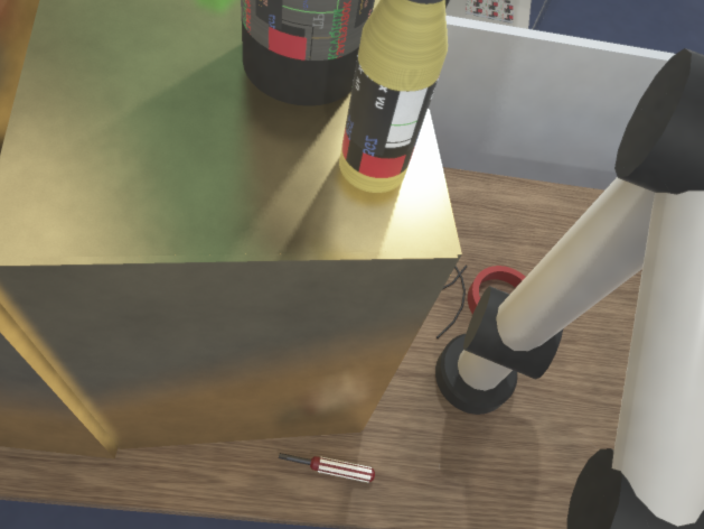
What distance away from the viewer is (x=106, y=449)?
2.048 feet

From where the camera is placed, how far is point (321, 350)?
47.5 cm

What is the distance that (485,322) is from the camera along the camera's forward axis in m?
0.61

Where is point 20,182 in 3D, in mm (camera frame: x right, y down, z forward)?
(-197, -49, 352)

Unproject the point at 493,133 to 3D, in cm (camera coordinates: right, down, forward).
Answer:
(26.2, -24.2, 109.2)

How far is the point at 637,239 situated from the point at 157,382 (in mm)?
388

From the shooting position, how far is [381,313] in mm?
426

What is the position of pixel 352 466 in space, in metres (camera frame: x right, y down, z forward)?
(0.000, 0.232, 0.676)

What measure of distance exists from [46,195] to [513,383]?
22.66 inches

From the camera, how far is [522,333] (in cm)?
57.5

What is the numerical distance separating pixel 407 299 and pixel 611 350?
53.0 cm

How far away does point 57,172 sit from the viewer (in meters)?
0.36

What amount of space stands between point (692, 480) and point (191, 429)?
18.41 inches

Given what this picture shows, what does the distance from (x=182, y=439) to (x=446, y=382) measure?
0.32m

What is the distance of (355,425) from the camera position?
0.68 m

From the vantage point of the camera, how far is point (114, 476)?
2.141 feet

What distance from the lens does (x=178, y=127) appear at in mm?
390
